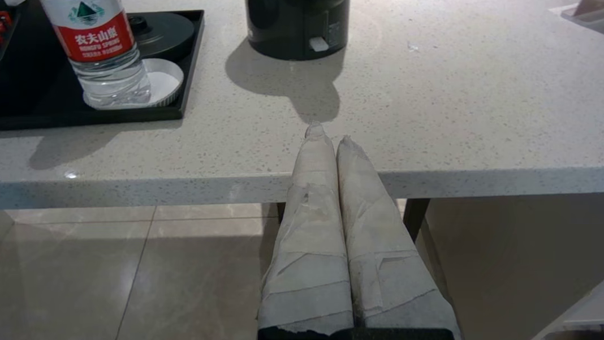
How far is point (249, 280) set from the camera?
1.16 metres

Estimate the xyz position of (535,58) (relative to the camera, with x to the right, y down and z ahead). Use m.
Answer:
(0.304, -0.145, 0.474)

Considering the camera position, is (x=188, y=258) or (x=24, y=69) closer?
(x=24, y=69)

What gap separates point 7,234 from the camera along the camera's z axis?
4.131ft

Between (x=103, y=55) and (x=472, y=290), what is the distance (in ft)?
3.28

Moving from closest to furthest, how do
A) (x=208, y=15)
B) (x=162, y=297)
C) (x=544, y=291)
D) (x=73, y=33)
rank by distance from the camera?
(x=73, y=33), (x=208, y=15), (x=544, y=291), (x=162, y=297)

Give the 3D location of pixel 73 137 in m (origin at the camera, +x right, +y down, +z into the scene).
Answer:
(-0.220, -0.032, 0.354)

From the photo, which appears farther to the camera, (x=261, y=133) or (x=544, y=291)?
(x=544, y=291)

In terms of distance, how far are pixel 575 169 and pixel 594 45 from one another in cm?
26.5

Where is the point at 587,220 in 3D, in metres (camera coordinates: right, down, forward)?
(0.460, 0.081, 0.583)

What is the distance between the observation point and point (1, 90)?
13.87 inches

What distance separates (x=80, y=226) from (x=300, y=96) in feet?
3.94

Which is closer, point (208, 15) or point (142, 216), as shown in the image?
point (208, 15)

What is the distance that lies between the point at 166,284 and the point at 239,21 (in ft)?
2.96

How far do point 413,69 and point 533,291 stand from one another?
1.851 ft

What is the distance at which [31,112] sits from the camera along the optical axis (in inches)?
14.72

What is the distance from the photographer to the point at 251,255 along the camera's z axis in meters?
1.22

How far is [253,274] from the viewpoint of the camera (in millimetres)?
1174

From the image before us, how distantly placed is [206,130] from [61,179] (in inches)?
5.19

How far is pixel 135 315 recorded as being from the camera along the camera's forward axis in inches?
42.78

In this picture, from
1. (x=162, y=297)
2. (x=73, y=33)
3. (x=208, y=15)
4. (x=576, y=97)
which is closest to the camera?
(x=73, y=33)

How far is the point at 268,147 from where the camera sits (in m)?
0.35

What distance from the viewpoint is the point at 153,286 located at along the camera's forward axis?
1.14 m
